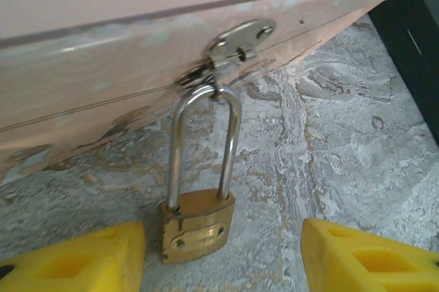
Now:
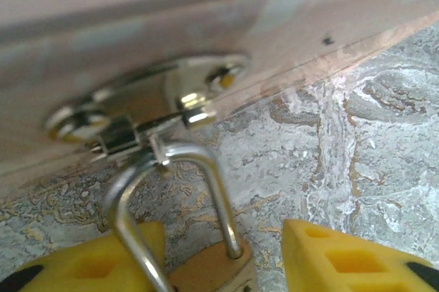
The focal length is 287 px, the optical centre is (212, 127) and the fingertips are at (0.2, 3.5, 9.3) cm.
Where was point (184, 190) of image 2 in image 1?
[193, 146]
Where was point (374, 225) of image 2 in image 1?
[324, 170]
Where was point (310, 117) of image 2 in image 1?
[274, 95]
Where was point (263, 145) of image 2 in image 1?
[244, 115]
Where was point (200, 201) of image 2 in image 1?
[205, 154]
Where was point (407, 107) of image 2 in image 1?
[338, 89]
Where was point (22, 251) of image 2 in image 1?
[83, 191]
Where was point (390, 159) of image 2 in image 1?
[330, 125]
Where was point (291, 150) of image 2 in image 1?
[264, 118]
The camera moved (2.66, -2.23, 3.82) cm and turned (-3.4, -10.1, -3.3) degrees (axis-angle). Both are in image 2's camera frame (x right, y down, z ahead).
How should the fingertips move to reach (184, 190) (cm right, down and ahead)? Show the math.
In image 1: (193, 146)
Lens distortion: small
With the camera's turn undone = (193, 146) rotated by (3.4, 10.1, 3.3) degrees = (243, 129)
Disparity in y = 129 - 190 = -61 px
Pixels from centre = 129 - 127 = 2 px
Depth = (focal length · move down - pixels from centre · move ahead) / disparity = (287 · (-2.23) - 2 · 3.82) / (-61) = (-640.01 - 7.64) / (-61) = -647.65 / (-61) = 10.6 cm
Right of the camera = (x - centre x) · depth / focal length = (184 - 212) · 10.6 / 287 = -1.0 cm
Down from the camera = (y - centre y) · depth / focal length = (190 - 127) · 10.6 / 287 = 2.3 cm
Offset = (right, down, depth) - fingertips = (-1.0, 2.3, 10.6) - (0.2, 3.5, 9.3) = (-1.2, -1.2, 1.3) cm
If I closed now, would that point be between the fingertips? no
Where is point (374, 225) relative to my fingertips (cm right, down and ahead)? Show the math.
In image 1: (324, 170)
Lens distortion: small
With the camera's turn undone = (324, 170) rotated by (3.4, 10.1, 3.3) degrees = (384, 164)
Disparity in y = 164 - 225 = -61 px
Pixels from centre = 164 - 127 = 37 px
Depth = (focal length · move down - pixels from centre · move ahead) / disparity = (287 · (-2.23) - 37 · 3.82) / (-61) = (-640.01 - 141.34) / (-61) = -781.35 / (-61) = 12.8 cm
Right of the camera = (x - centre x) · depth / focal length = (374 - 212) · 12.8 / 287 = 7.2 cm
Down from the camera = (y - centre y) · depth / focal length = (225 - 127) · 12.8 / 287 = 4.4 cm
Offset = (right, down, depth) - fingertips = (7.2, 4.4, 12.8) - (0.2, 3.5, 9.3) = (7.0, 0.9, 3.5) cm
If I closed now, would that point be between the fingertips? no
